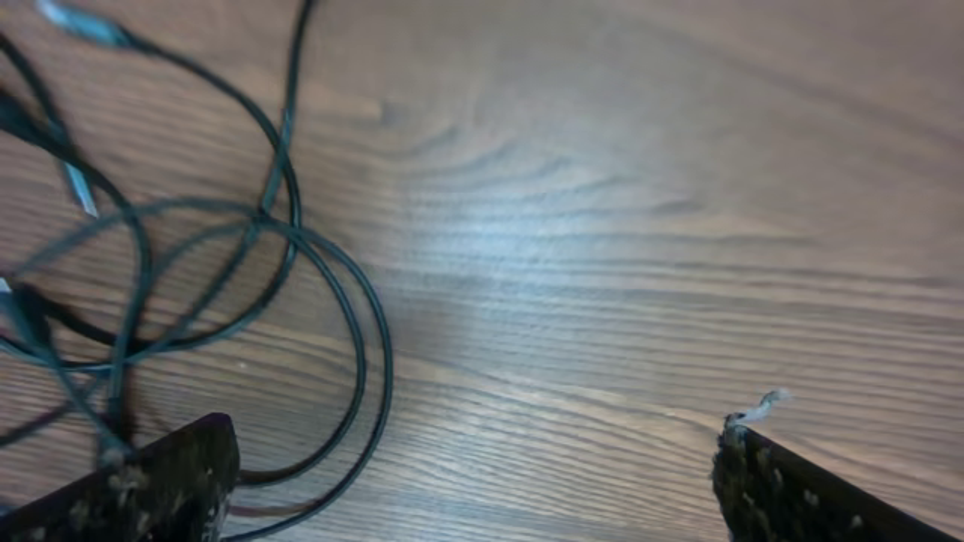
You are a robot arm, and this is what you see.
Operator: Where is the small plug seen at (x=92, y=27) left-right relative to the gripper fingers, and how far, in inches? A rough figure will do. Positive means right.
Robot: -7
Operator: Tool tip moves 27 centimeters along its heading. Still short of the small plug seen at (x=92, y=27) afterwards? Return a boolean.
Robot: False
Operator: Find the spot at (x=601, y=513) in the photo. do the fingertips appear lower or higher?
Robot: Higher
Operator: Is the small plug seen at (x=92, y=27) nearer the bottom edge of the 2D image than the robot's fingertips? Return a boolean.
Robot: False
